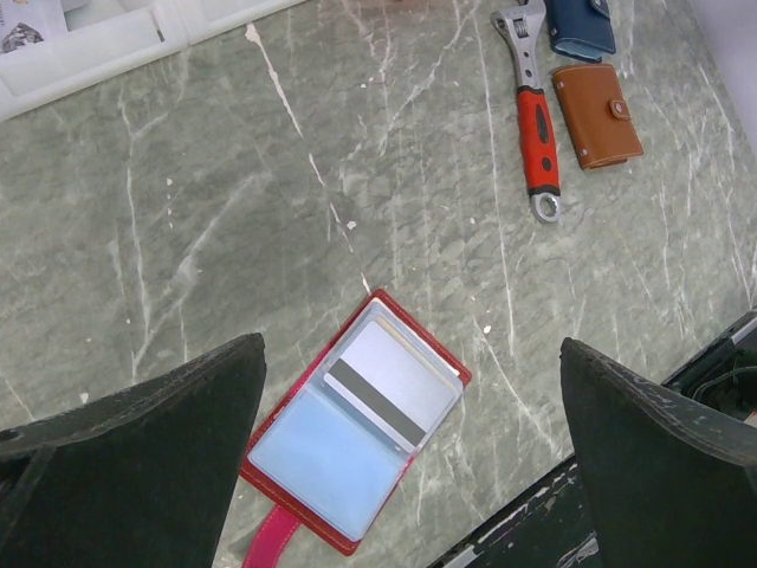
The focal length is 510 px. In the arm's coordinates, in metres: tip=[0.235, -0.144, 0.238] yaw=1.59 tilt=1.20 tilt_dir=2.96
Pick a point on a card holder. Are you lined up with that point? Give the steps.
Card holder: at (322, 449)
Where the gripper would land if lowered vertically: (267, 390)
Offset right in the image ≈ 0.037 m
Offset up in the image ≈ -0.038 m
Image right, in the arm's axes = (cos(yaw), sin(yaw)) = (cos(1.59), sin(1.59)) = (-0.019, 1.000)
Image up, in the arm's axes = (-sin(yaw), cos(yaw)) = (-1.000, -0.019)
Move = offset right × image right + offset up × image up = 0.037 × (-0.019, 1.000) + (-0.038) × (-1.000, -0.019) = (0.037, 0.038) m
Goal = tip + move = (0.235, -0.144) + (0.037, 0.038) = (0.272, -0.106) m
Length of the move = √(0.037² + 0.038²) = 0.053 m
Lined up (within 0.02 m)? 0.053 ≥ 0.02, so no
